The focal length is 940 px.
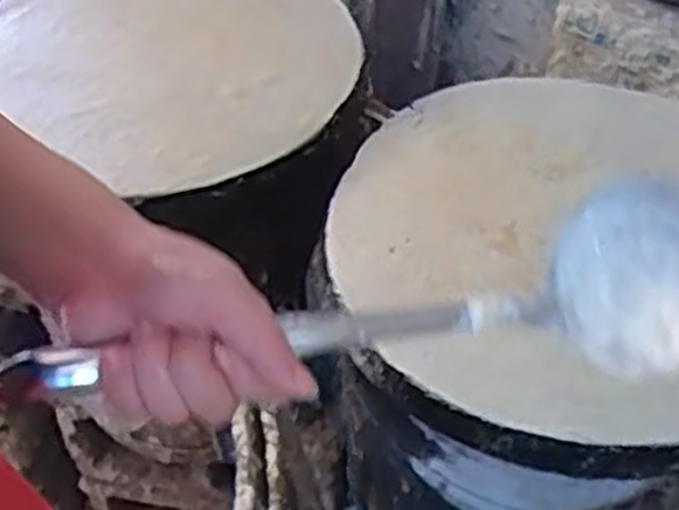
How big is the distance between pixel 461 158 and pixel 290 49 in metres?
0.220

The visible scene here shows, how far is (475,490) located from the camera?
688 mm

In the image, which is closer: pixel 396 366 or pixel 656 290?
pixel 656 290

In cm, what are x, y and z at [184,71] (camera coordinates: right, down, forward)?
(-14.6, -17.2, 89.3)

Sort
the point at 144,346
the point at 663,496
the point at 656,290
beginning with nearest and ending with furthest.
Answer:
the point at 144,346, the point at 656,290, the point at 663,496

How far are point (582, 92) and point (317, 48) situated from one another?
9.93 inches

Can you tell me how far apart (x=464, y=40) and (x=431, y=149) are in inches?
48.84

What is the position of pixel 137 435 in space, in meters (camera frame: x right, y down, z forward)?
(-0.232, 0.208, 1.096)

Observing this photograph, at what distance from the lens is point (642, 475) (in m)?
0.608

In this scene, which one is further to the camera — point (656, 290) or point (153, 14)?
point (153, 14)

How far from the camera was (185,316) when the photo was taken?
0.399 meters

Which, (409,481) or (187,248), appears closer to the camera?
(187,248)

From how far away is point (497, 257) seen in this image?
70.2 cm

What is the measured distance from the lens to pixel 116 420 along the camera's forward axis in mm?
1094

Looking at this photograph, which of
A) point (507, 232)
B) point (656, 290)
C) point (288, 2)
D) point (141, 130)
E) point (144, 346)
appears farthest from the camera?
point (288, 2)

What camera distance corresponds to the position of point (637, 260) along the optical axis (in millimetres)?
451

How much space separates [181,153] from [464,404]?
13.94 inches

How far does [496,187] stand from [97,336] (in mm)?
418

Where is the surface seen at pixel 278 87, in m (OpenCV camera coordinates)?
(-0.056, -0.155, 0.871)

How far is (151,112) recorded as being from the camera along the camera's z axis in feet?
2.816

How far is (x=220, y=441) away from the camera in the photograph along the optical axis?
1.083 meters

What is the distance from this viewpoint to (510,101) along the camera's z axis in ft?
2.747

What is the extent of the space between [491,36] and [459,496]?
1.389 meters
